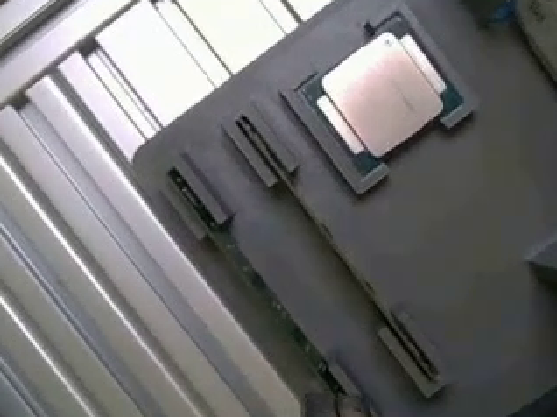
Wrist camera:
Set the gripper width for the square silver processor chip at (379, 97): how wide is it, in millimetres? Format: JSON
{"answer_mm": 48}

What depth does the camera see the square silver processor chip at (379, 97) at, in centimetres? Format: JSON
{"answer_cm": 29.0}

